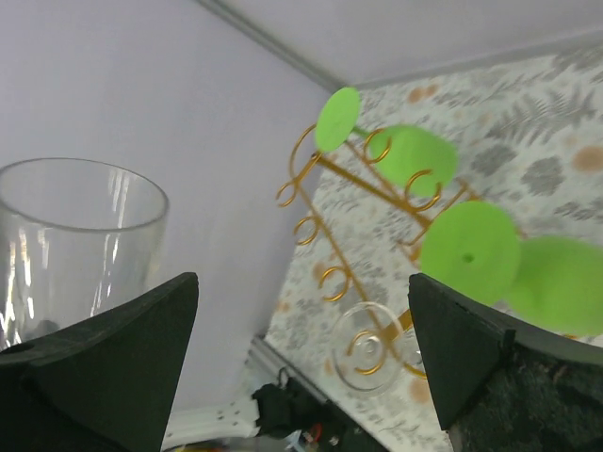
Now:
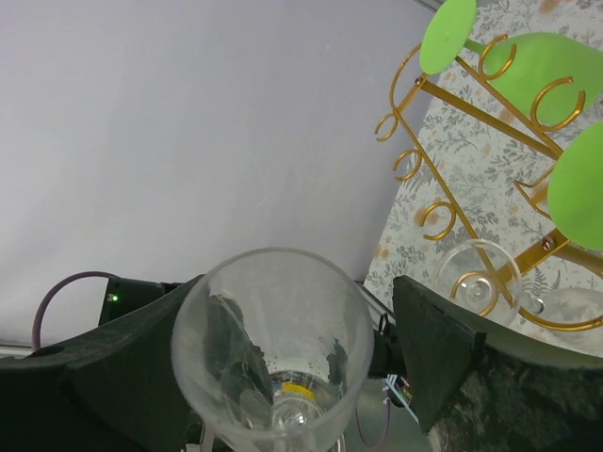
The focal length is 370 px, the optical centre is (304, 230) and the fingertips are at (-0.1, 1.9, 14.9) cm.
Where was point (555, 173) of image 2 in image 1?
[426, 239]
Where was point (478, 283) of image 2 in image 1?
[369, 341]
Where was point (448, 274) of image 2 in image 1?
[346, 330]
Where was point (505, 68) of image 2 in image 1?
[384, 155]
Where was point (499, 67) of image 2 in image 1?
[379, 153]
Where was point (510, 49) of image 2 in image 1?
[387, 140]
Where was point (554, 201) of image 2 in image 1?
[427, 262]
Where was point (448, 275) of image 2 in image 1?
[346, 331]
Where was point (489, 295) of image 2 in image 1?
[379, 351]
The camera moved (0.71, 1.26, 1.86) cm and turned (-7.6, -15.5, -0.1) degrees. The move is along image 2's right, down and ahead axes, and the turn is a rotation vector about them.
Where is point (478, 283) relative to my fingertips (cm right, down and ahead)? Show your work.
Match in image 1: (369, 341)
Lens distortion: small
With the camera's turn undone = (369, 341) rotated by (7.6, 15.5, 0.1) degrees = (476, 297)
Shift in y = 297 - 283 = 14 px
Pixels from centre = 297 - 230 = 67 px
Depth = (focal length * move down - pixels from centre * move ahead) / shift = (370 * 1.26 - 67 * 1.86) / 14 = (466.2 - 124.62) / 14 = 341.58 / 14 = 24.4 cm
Right of the camera = (x - centre x) * depth / focal length = (478 - 304) * 24.4 / 370 = 11.5 cm
Down from the camera = (y - centre y) * depth / focal length = (283 - 230) * 24.4 / 370 = 3.5 cm
From the fingertips = (right, down, depth) - fingertips = (11.5, 3.5, 24.4) - (-0.1, 1.9, 14.9) = (11.6, 1.6, 9.5) cm
If I closed now, would that point be between the fingertips? no
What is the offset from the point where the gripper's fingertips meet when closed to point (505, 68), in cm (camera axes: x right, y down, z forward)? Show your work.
Match in image 1: (384, 155)
Lens distortion: small, but the point shifts too little to triangulate reliably
Depth by eye ~ 28.3 cm
Right of the camera ~ 15.6 cm
Down from the camera ~ -12.6 cm
From the fingertips = (right, down, depth) - fingertips = (15.6, -12.6, 28.3) - (-0.1, 1.9, 14.9) = (15.7, -14.5, 13.4) cm
If I closed now, would that point be between the fingertips? no
